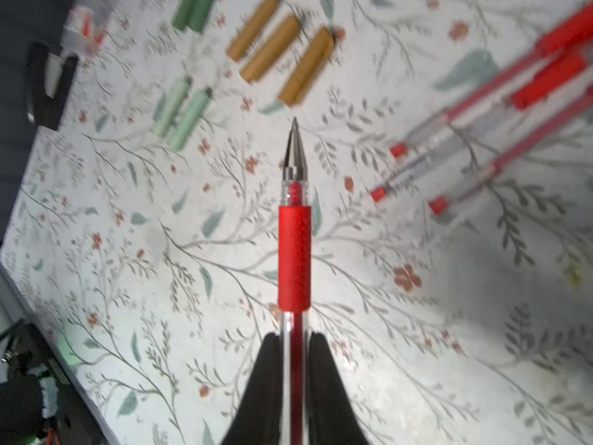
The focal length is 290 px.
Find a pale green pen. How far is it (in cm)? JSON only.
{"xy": [202, 96], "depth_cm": 25.9}
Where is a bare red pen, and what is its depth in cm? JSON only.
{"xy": [295, 321], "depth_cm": 8.3}
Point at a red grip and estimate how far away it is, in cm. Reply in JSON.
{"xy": [571, 64], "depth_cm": 13.3}
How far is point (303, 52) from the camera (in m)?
0.20
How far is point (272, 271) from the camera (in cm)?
20.4
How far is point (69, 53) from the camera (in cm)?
39.3
